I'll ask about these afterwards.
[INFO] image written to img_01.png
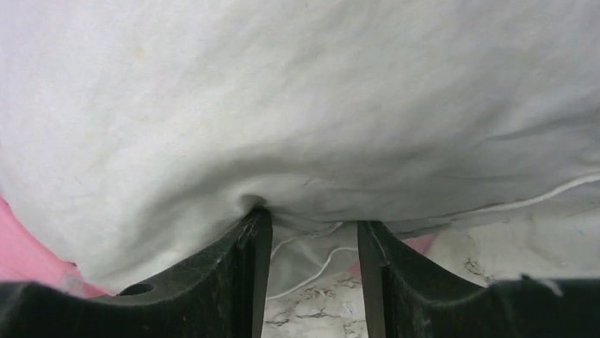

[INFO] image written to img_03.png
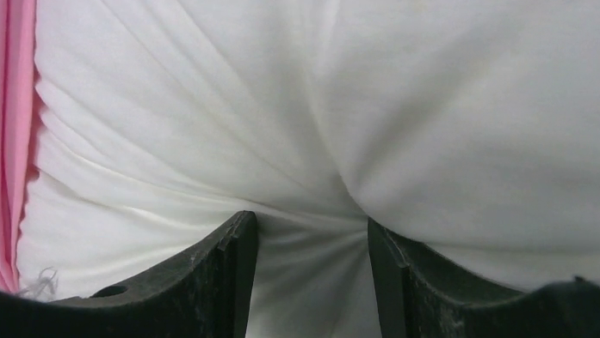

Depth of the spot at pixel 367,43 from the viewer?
~109 millimeters.
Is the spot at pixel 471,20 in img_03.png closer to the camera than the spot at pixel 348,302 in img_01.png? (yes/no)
Yes.
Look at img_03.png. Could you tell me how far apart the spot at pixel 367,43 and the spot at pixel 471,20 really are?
~29 millimeters.
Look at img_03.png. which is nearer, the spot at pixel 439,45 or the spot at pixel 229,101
The spot at pixel 439,45.
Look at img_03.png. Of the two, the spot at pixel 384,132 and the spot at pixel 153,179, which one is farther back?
The spot at pixel 153,179.
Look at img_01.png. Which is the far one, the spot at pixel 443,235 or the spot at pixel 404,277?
The spot at pixel 443,235.
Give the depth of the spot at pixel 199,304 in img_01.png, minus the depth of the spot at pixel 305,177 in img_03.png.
-63 millimeters.
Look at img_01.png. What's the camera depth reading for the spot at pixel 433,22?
~86 millimeters.
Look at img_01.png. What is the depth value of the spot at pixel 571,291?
~31 millimeters.
